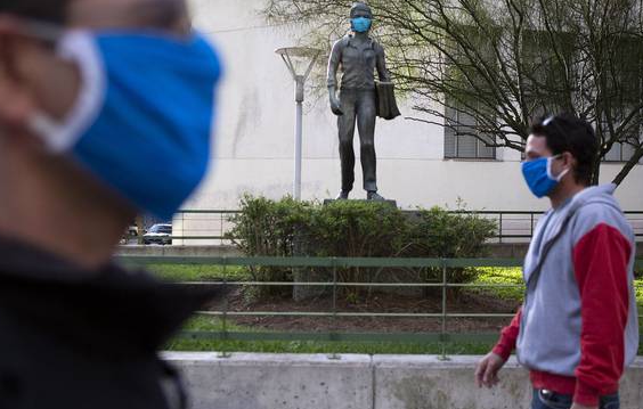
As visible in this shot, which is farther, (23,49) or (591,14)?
(591,14)

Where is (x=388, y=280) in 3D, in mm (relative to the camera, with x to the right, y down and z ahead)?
(740, 847, 9160)

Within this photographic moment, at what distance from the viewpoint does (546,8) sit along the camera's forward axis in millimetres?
13739

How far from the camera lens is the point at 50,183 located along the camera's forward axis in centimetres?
108

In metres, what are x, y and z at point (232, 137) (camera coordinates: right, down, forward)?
(-2.73, -2.05, 25.17)

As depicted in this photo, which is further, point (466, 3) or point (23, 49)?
point (466, 3)

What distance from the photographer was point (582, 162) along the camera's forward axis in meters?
3.77

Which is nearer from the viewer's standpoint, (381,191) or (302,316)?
(302,316)

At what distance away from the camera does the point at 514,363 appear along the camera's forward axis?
20.0ft

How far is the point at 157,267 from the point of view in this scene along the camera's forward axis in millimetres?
7889

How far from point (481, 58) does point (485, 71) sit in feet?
0.83

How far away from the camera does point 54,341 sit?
1.03 meters

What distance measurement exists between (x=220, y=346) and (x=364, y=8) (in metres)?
5.12

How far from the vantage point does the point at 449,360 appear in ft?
20.2

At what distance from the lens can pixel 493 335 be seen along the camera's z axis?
6.72m

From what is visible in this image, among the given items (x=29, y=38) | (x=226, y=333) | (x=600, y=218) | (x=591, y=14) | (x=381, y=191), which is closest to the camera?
(x=29, y=38)

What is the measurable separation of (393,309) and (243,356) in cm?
285

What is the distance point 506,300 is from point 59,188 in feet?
29.7

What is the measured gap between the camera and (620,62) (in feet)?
46.3

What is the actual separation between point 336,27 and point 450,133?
400 inches

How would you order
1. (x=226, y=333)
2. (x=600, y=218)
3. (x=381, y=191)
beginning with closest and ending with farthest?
(x=600, y=218) → (x=226, y=333) → (x=381, y=191)

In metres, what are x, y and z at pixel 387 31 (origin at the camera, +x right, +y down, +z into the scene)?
(1.18, -3.12, 14.83)

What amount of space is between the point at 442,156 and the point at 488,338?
1816 cm
